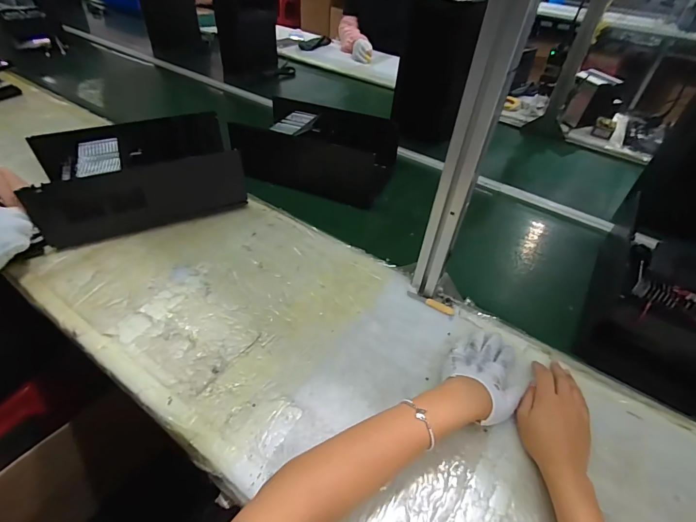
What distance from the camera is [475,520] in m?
0.404

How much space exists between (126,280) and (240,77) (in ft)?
3.798

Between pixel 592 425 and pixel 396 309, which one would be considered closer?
pixel 592 425

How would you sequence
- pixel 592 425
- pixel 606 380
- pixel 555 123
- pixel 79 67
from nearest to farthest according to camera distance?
pixel 592 425 → pixel 606 380 → pixel 555 123 → pixel 79 67

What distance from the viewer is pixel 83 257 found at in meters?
0.664

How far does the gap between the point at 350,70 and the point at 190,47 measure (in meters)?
0.767

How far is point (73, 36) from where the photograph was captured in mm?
1590

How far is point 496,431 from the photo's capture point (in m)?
0.473

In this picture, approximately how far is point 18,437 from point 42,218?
615 mm

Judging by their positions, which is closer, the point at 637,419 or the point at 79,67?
the point at 637,419

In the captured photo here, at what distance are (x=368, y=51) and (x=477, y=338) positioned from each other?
1.425m

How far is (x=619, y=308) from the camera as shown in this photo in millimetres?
547

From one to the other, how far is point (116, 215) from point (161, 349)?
28.7cm

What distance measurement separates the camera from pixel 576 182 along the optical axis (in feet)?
3.837

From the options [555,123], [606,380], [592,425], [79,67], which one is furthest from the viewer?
[79,67]

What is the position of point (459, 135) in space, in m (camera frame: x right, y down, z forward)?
(0.135, -0.153, 0.448)

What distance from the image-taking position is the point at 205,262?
668 mm

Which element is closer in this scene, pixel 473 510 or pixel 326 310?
pixel 473 510

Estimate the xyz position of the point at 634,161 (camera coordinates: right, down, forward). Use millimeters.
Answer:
(832, -289, 1076)

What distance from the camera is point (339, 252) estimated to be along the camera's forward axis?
0.693 meters

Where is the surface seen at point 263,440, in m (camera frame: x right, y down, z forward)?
(-0.102, 0.218, 0.450)

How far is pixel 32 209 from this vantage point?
23.66 inches

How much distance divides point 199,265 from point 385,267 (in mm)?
335
